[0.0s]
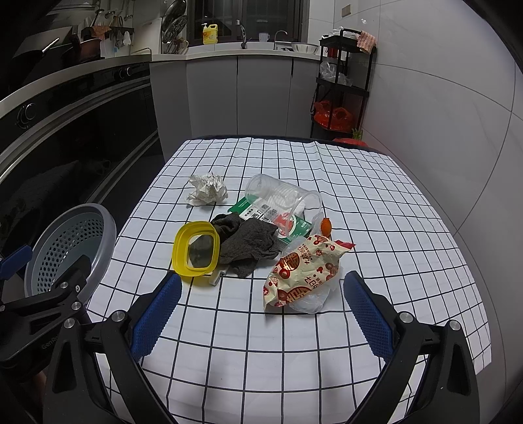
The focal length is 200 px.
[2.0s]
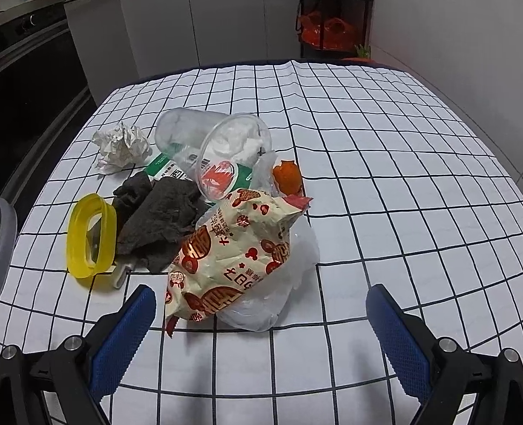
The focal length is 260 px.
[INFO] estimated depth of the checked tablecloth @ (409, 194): 239mm.
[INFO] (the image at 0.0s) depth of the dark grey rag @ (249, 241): 260mm.
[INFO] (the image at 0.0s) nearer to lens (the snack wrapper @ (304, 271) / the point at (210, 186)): The snack wrapper @ (304, 271).
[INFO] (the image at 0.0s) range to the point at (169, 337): 186mm.
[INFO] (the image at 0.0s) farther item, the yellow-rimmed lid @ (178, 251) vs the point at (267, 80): The point at (267, 80).
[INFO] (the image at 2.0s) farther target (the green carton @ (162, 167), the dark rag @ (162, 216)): The green carton.
